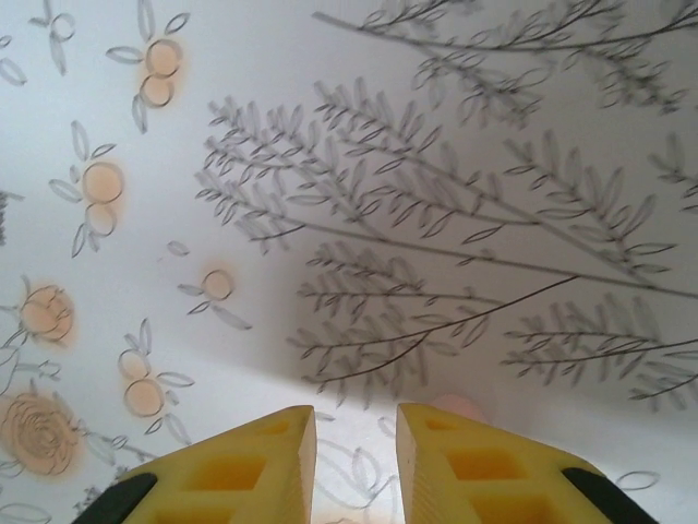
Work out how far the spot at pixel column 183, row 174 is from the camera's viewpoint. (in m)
0.109 meters, roughly.
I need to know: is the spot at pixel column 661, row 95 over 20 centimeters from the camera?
No
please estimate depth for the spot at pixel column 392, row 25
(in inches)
About 3.7 inches from the camera.
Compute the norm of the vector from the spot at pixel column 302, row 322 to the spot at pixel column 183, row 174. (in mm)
It's about 49 millimeters.
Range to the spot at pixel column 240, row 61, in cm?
Roughly 10.2 centimeters from the viewpoint.
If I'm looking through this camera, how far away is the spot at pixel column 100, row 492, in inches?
It's 5.1 inches away.
